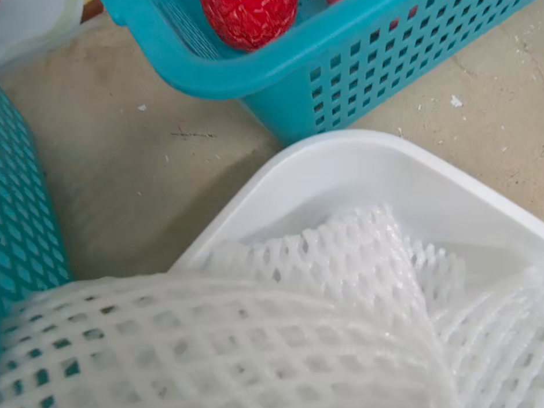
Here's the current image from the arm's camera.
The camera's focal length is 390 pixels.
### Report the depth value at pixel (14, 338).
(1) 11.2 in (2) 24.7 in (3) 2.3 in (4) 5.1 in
4

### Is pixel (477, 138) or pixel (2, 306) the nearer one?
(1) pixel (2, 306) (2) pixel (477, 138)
1

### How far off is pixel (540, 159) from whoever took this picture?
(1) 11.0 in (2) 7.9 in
2

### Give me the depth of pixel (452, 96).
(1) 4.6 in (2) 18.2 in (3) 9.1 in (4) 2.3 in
3

